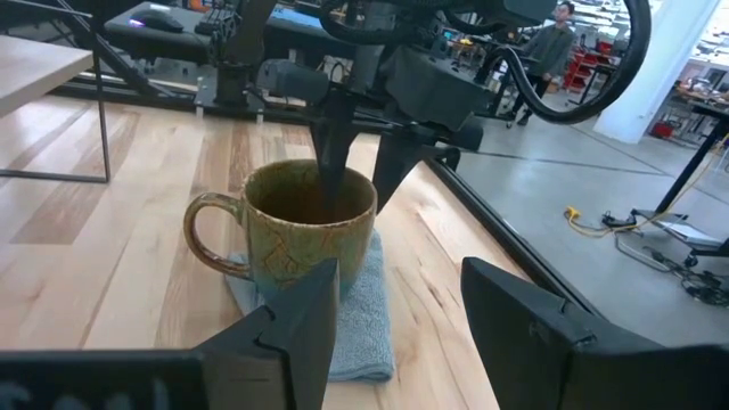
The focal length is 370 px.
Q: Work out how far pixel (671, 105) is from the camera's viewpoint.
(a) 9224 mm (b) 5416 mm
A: b
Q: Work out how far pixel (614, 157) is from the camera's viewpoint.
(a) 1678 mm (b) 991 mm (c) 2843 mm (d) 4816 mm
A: d
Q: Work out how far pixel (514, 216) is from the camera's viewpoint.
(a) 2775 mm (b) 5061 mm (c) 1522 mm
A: a
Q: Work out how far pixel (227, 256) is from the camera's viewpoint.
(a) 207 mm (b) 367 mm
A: b
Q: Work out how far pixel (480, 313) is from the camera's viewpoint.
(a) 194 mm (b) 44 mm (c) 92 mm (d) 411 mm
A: c
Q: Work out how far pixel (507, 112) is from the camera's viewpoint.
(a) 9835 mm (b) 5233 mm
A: b
